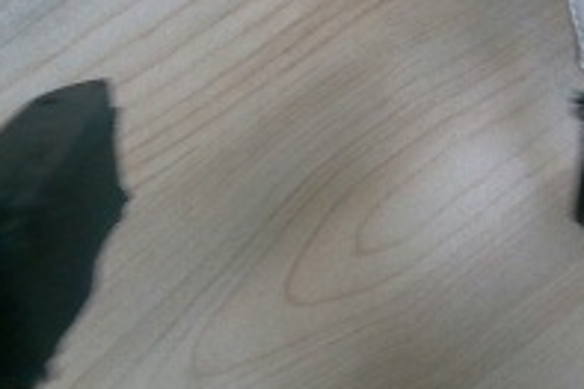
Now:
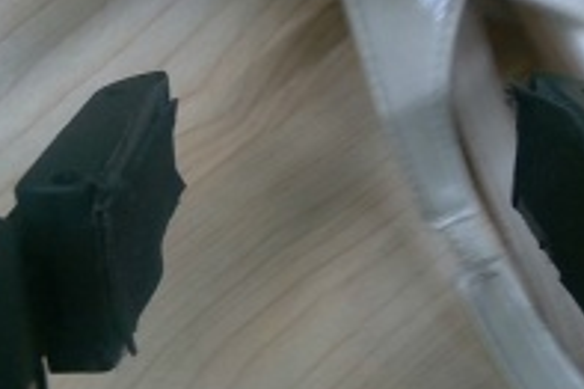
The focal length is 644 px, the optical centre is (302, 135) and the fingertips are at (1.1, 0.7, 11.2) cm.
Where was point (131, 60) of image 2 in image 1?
out of view
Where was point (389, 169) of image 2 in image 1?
[527, 28]
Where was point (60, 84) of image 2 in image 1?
out of view
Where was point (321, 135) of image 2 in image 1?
out of view
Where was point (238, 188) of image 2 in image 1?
[381, 36]
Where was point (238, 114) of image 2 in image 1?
out of view
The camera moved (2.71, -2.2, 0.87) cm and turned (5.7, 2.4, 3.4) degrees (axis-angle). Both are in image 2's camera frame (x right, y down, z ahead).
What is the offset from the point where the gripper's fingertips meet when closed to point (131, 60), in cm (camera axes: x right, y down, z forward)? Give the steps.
Match in image 1: out of view, so can't triangulate
Depth by eye ≈ 15.2 cm
Right of the camera = (x − centre x) × depth ÷ focal length = (131 − 302) × 15.2 ÷ 644 = -4.0 cm
Down from the camera = (y − centre y) × depth ÷ focal length = (60 − 135) × 15.2 ÷ 644 = -1.8 cm
From the fingertips = (right, down, depth) − fingertips = (-4.0, -1.8, 15.2) − (1.1, 0.7, 11.2) = (-5.1, -2.5, 4.0) cm
Between the fingers? no
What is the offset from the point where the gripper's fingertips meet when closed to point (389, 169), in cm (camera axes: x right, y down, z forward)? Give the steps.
Match in image 1: (527, 28)
Lens distortion: small
Without the rotation = (527, 28) rotated by (-5.7, -2.4, -3.4) degrees = (490, 82)
Parallax in x = 490 − 389 = 101 px
Pixels from centre = 490 − 302 = 188 px
Depth = (focal length × move right − pixels from centre × move ahead) ÷ parallax = (644 × 2.71 − 188 × 0.87) ÷ 101 = (1745.24 − 163.56) ÷ 101 = 1581.68 ÷ 101 = 15.7 cm
Right of the camera = (x − centre x) × depth ÷ focal length = (389 − 302) × 15.7 ÷ 644 = 2.1 cm
Down from the camera = (y − centre y) × depth ÷ focal length = (169 − 135) × 15.7 ÷ 644 = 0.8 cm
From the fingertips = (right, down, depth) − fingertips = (2.1, 0.8, 15.7) − (1.1, 0.7, 11.2) = (1.0, 0.1, 4.5) cm
Between the fingers? no
